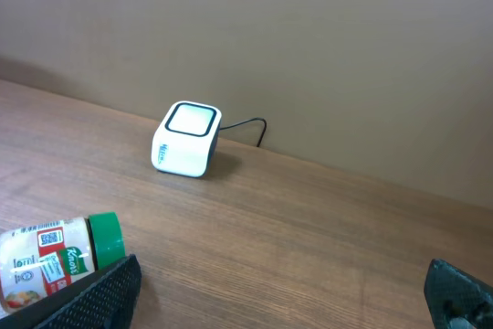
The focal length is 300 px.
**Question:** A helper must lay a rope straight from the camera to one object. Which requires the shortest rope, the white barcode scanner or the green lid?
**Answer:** The green lid

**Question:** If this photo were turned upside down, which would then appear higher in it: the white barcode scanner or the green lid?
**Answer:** The green lid

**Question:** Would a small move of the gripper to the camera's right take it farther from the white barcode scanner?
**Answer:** Yes

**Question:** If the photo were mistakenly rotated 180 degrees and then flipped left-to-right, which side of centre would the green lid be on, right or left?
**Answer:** Left

